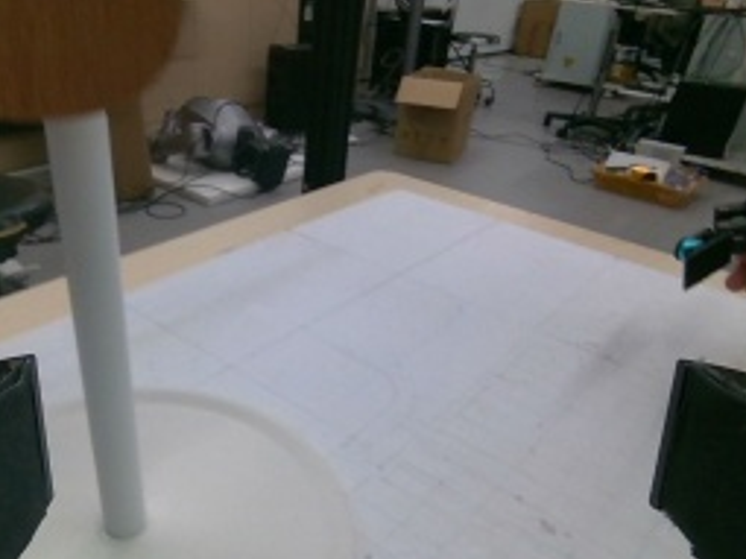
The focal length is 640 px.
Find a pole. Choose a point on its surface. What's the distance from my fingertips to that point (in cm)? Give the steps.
Where the fingertips would meet: at (341, 390), depth: about 11.4 cm
Pole: at (100, 317), depth: about 22.4 cm
Forward = object depth - fingertip depth = 22.4 - 11.4 = 11.0 cm
Right of the fingertips: about -7.5 cm
Down from the fingertips: about -1.8 cm
Straight-line distance = sqrt(forward^2 + right^2 + down^2) = sqrt(11.0^2 + (-7.5)^2 + (-1.8)^2) = 13.4 cm
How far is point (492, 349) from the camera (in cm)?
45.7
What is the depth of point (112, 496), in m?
0.269
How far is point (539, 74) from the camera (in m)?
4.966
